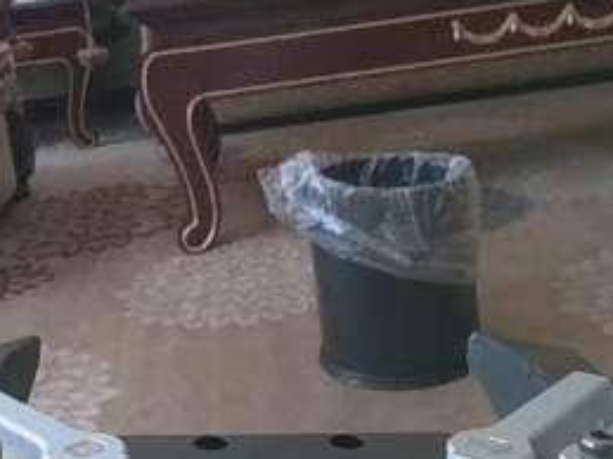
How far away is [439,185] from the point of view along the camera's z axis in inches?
46.69

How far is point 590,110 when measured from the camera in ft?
8.958

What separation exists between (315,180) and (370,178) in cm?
18.9

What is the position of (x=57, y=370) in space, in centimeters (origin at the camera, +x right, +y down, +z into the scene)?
(-37.7, 21.3, 140.9)

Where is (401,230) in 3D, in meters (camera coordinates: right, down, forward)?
(0.114, 0.000, 1.177)

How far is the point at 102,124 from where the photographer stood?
3441 millimetres

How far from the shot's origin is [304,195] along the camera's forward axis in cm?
122.8

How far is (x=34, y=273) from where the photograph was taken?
186.5 centimetres

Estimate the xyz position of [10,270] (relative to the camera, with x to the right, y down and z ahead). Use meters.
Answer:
(-0.612, 0.086, 1.896)

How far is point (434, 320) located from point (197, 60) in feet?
2.596

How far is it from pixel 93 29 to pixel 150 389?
1920mm

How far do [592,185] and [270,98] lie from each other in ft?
3.830

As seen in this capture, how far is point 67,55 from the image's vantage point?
9.663 ft

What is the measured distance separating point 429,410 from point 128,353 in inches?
19.40

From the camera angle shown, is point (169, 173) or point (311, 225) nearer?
point (311, 225)

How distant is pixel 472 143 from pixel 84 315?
4.163 ft

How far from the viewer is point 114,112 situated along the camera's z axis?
3531 mm

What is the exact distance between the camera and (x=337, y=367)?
1292 millimetres

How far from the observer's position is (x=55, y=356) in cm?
145.9
